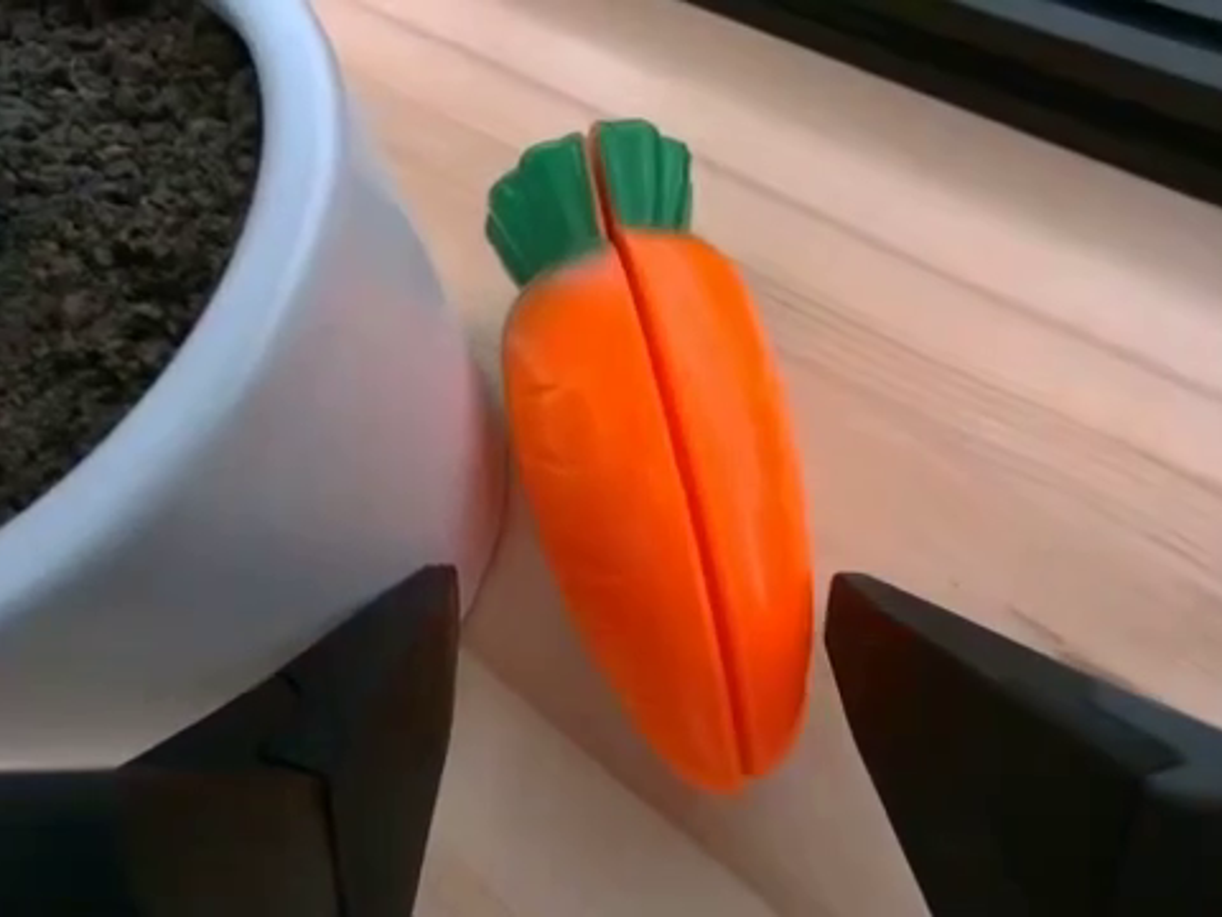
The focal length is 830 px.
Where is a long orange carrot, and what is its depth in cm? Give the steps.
Location: (642, 390)
Edge pixels: (563, 138), (752, 775)
Size in pixels = sqrt((752 - 563)^2 + (775 - 138)^2) = 664 px
Real size: about 8.4 cm
Distance from the camera = focal length * real size / size in pixels = 830 * 8.4 / 664 = 10.5 cm
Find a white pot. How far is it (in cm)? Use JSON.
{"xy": [291, 480], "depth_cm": 7.1}
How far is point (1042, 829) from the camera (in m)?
0.068
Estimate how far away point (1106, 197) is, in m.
0.144
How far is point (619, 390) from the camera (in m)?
0.098
